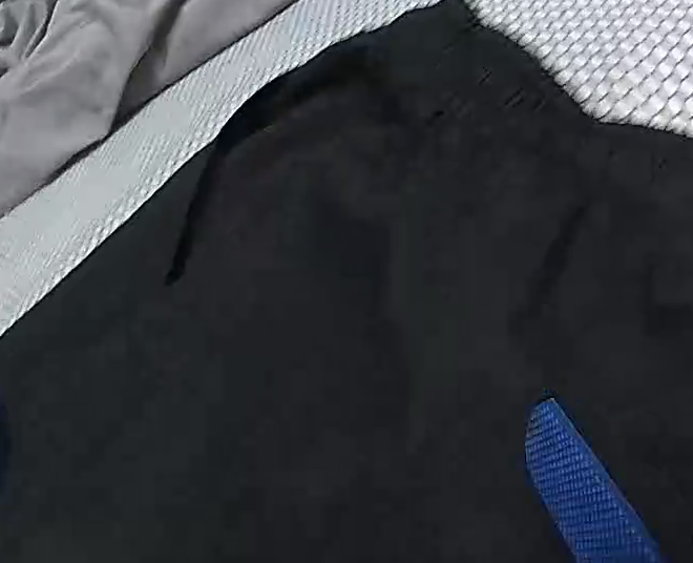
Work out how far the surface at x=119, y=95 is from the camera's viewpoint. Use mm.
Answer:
506mm
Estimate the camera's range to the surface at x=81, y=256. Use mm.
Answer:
421mm
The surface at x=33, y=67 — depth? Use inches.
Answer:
20.4in
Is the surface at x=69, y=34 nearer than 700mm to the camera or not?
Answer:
yes
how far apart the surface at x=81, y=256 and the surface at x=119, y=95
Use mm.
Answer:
165mm
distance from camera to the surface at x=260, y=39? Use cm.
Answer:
46.8cm
